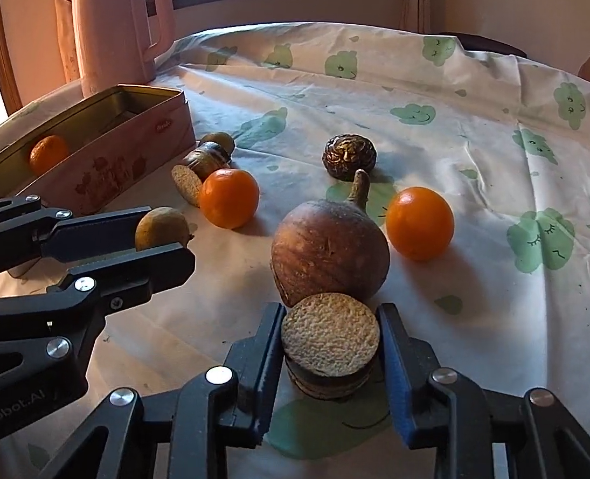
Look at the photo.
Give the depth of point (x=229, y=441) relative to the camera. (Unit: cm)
6.9 cm.
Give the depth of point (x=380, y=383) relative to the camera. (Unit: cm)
11.8 cm.
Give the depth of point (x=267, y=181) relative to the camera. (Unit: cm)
22.1 cm.
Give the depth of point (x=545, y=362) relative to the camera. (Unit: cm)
10.8 cm.
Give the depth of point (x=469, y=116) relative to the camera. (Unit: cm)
28.8 cm.
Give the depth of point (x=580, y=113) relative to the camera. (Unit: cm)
24.8 cm.
